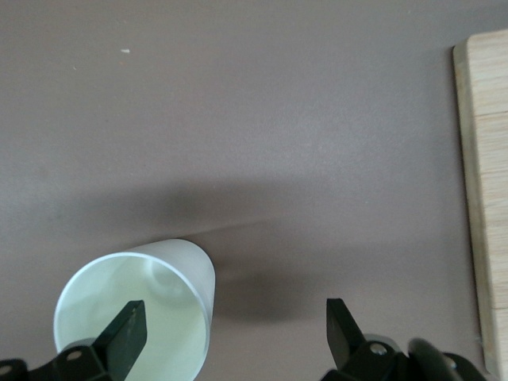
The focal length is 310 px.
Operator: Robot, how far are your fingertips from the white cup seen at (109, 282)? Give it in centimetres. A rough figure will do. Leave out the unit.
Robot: 8
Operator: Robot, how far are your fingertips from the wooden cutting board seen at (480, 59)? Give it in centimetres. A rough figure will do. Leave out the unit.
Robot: 22
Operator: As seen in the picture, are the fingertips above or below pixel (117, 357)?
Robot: above
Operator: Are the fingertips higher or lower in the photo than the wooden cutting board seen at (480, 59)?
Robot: lower
